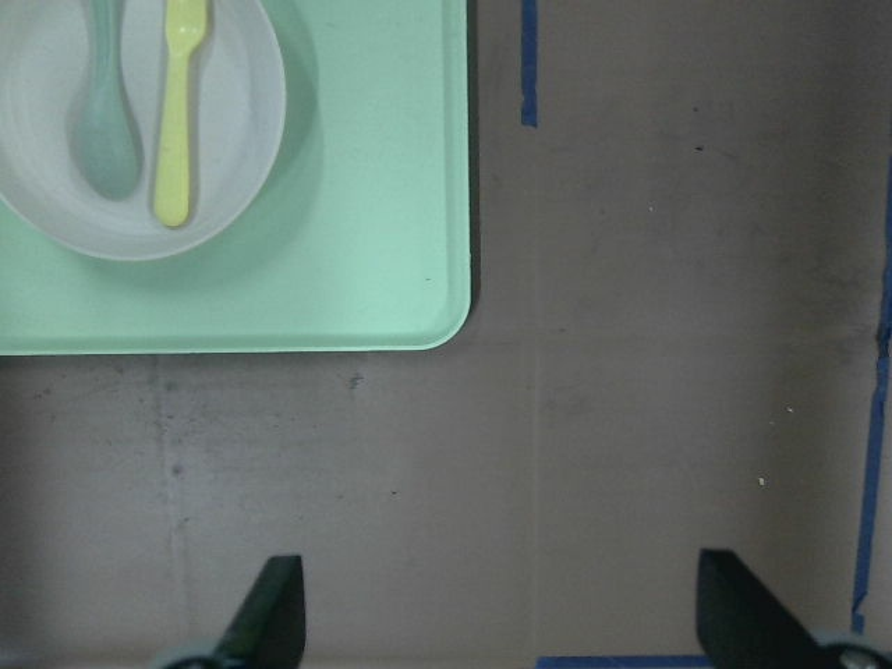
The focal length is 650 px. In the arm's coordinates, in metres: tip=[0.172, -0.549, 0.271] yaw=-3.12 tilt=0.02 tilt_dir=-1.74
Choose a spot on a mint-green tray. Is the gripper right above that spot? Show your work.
Mint-green tray: at (349, 257)
Spot straight below the gripper: (468, 389)
Offset right in the picture ≈ -0.076 m
Offset up in the picture ≈ 0.089 m
Picture right, in the arm's axes = (cos(yaw), sin(yaw)) = (cos(-3.12), sin(-3.12)) = (-1.000, -0.022)
Picture up, in the arm's axes = (-sin(yaw), cos(yaw)) = (0.022, -1.000)
Move = offset right × picture right + offset up × picture up = -0.076 × (-1.000, -0.022) + 0.089 × (0.022, -1.000) = (0.078, -0.087) m
Goal = tip + move = (0.172, -0.549) + (0.078, -0.087) = (0.250, -0.636) m
Distance to move = √(0.078² + (-0.087)²) = 0.117 m
Lined up (within 0.02 m)? 0.117 ≥ 0.02, so no
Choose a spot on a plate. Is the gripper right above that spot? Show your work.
Plate: at (45, 42)
Spot straight below the gripper: (468, 389)
Offset right in the picture ≈ -0.258 m
Offset up in the picture ≈ 0.225 m
Picture right, in the arm's axes = (cos(yaw), sin(yaw)) = (cos(-3.12), sin(-3.12)) = (-1.000, -0.022)
Picture up, in the arm's axes = (-sin(yaw), cos(yaw)) = (0.022, -1.000)
Move = offset right × picture right + offset up × picture up = -0.258 × (-1.000, -0.022) + 0.225 × (0.022, -1.000) = (0.263, -0.219) m
Goal = tip + move = (0.172, -0.549) + (0.263, -0.219) = (0.435, -0.768) m
Distance to move = √(0.263² + (-0.219)²) = 0.342 m
Lined up (within 0.02 m)? 0.342 ≥ 0.02, so no
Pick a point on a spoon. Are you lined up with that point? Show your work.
Spoon: at (106, 142)
Spot straight below the gripper: (468, 389)
Offset right in the picture ≈ -0.225 m
Offset up in the picture ≈ 0.164 m
Picture right, in the arm's axes = (cos(yaw), sin(yaw)) = (cos(-3.12), sin(-3.12)) = (-1.000, -0.022)
Picture up, in the arm's axes = (-sin(yaw), cos(yaw)) = (0.022, -1.000)
Move = offset right × picture right + offset up × picture up = -0.225 × (-1.000, -0.022) + 0.164 × (0.022, -1.000) = (0.229, -0.159) m
Goal = tip + move = (0.172, -0.549) + (0.229, -0.159) = (0.401, -0.708) m
Distance to move = √(0.229² + (-0.159)²) = 0.279 m
Lined up (within 0.02 m)? 0.279 ≥ 0.02, so no
